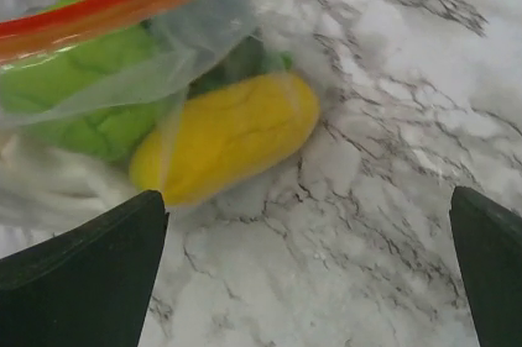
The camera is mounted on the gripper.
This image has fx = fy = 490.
What side-to-side motion aligns the claw with the green fruit at (x=35, y=84)? Round it. Tell me briefly.

That's 4 in to the left.

Quick one: depth of the green fruit at (x=35, y=84)? Round it. Tell me briefly.

8 in.

